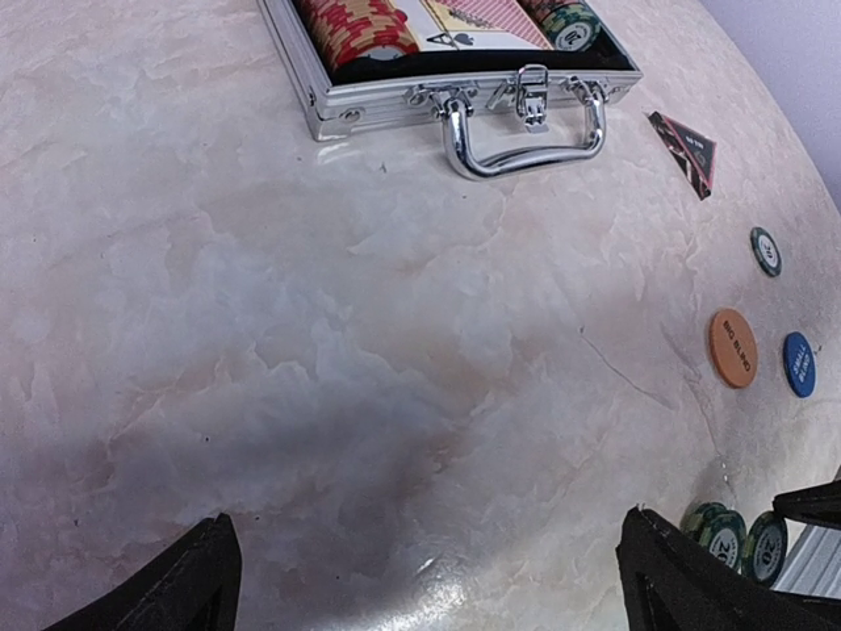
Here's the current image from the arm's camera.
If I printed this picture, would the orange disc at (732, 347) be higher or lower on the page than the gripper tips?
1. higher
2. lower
1.
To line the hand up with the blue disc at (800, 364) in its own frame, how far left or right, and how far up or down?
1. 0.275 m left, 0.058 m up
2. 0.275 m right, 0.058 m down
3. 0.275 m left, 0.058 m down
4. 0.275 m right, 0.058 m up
2.
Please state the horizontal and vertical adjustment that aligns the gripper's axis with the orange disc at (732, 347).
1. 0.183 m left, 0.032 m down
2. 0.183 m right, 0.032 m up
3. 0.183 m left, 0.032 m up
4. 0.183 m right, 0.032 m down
4.
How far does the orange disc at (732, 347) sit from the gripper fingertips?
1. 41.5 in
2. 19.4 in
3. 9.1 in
3.
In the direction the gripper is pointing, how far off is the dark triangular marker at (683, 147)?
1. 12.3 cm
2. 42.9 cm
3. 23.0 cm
3.
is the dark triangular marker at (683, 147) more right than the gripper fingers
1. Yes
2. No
1.
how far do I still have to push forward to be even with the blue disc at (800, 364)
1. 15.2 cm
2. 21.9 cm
1.
